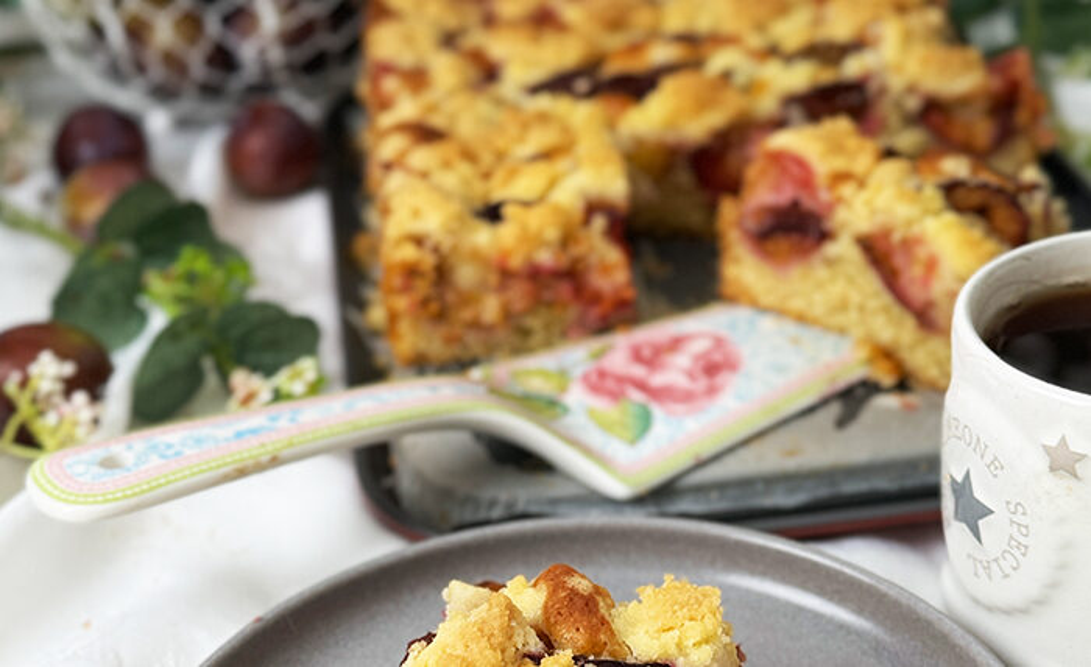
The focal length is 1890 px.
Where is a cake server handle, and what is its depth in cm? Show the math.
Position in the image: (261, 446)
Endpoints: (27, 488), (555, 437)
Span in pixels = sqrt((555 - 27)^2 + (488 - 437)^2) = 530 px
Real span: about 13.4 cm
Distance from the camera = focal length * real span / span in pixels = 1890 * 13.4 / 530 = 47.8 cm
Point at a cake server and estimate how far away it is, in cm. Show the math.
Position in the image: (526, 404)
Endpoints: (27, 479), (862, 360)
Span in pixels = sqrt((862 - 27)^2 + (479 - 360)^2) = 843 px
Real span: about 24.0 cm
Distance from the camera = focal length * real span / span in pixels = 1890 * 24.0 / 843 = 53.8 cm
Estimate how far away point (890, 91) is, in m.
0.643
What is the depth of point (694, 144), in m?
0.645
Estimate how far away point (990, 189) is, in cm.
56.5
